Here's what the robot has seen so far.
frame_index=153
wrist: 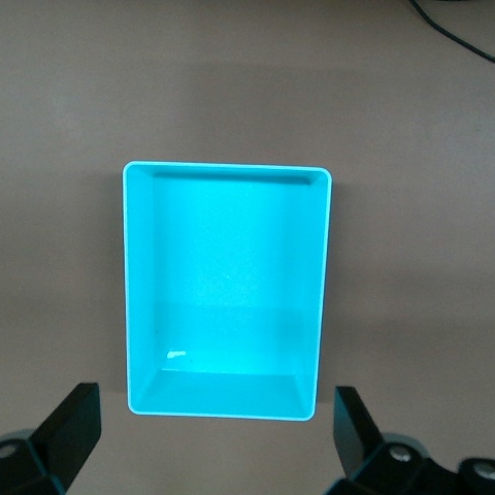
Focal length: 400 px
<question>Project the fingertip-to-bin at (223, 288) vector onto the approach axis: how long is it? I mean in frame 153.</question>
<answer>Roughly 416mm</answer>
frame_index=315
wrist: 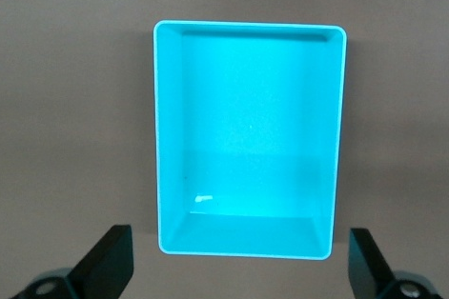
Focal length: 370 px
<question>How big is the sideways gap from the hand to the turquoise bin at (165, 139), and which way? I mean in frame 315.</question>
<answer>Left: 127mm</answer>
